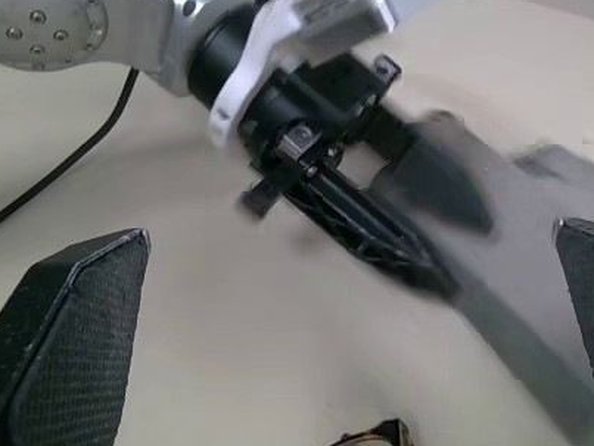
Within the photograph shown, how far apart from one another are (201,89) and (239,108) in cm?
3.2

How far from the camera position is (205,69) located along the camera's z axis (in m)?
0.236

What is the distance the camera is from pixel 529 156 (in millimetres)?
317

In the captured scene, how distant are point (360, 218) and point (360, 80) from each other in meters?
0.058

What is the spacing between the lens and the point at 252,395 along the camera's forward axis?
21.9cm

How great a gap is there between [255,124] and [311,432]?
0.381 feet

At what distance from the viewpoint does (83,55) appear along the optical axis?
0.232 m

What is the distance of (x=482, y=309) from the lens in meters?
0.237

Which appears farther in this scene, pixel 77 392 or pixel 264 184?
pixel 264 184

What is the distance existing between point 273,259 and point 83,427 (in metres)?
0.199

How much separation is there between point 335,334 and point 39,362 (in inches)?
7.16

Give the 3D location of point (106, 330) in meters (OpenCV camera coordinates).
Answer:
(-0.026, 0.015, 0.080)

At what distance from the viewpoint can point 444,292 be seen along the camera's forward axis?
245mm

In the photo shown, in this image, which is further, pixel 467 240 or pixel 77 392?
pixel 467 240

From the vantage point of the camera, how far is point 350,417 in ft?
0.686

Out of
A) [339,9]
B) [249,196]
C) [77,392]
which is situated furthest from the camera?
[249,196]

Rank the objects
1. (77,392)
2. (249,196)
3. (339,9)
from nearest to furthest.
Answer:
(77,392)
(339,9)
(249,196)

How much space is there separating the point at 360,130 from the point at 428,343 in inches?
3.74

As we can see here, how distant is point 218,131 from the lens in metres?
0.230

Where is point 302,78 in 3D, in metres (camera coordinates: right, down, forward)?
(0.002, -0.056, 0.225)

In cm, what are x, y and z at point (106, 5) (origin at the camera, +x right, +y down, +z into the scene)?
(-7.2, -8.3, 21.8)

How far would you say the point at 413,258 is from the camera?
0.227 metres

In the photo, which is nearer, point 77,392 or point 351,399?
point 77,392
